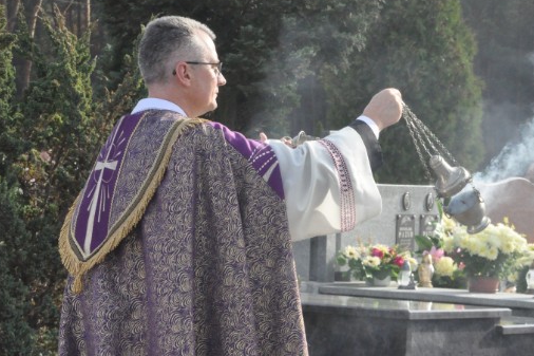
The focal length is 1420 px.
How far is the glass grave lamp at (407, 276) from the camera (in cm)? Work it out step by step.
Edge pixels: (408, 260), (408, 288)
Real size ≈ 25.1 cm
Size in pixels = 288 − 260 = 28 px
Depth = focal length × real size / size in pixels = 1420 × 25.1 / 28 = 1272.9 cm
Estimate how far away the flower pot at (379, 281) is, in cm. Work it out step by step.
Edge pixels: (365, 282), (391, 281)
Real size ≈ 24.3 cm
Size in pixels = √((391 − 365)² + (282 − 281)²) = 26 px
Depth = focal length × real size / size in pixels = 1420 × 24.3 / 26 = 1327.2 cm
